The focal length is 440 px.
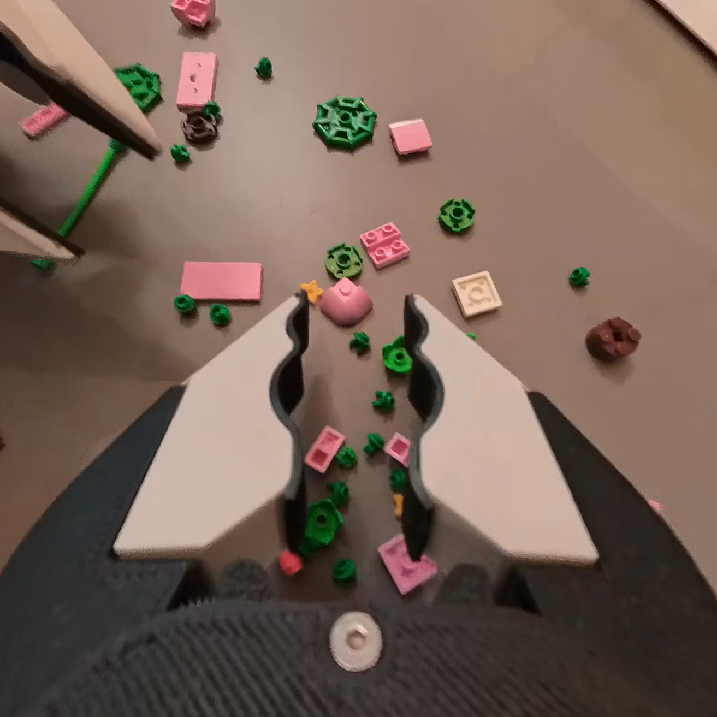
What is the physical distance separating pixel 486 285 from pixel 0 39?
0.165m

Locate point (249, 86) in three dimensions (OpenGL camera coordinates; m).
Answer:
(-0.052, 0.134, -0.208)

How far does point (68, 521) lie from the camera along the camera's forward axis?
6.8cm

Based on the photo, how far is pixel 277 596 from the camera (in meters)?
0.154

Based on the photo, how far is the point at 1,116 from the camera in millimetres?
199

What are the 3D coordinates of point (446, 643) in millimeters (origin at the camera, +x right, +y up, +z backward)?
(10, -32, -51)

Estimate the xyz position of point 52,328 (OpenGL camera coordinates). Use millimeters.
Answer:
(-121, 13, -174)

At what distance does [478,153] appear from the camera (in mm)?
202

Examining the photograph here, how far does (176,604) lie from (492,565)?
0.044 metres

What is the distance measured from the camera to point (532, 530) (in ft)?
0.220

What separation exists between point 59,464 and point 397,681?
160mm

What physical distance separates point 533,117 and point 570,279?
0.088 meters

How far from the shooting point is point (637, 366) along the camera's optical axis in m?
0.178

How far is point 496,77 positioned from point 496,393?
0.196 m

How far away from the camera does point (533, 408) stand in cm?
8.8

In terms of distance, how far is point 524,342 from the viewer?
0.180m

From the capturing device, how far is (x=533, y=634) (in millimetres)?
52

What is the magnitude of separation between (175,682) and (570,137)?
0.801 ft
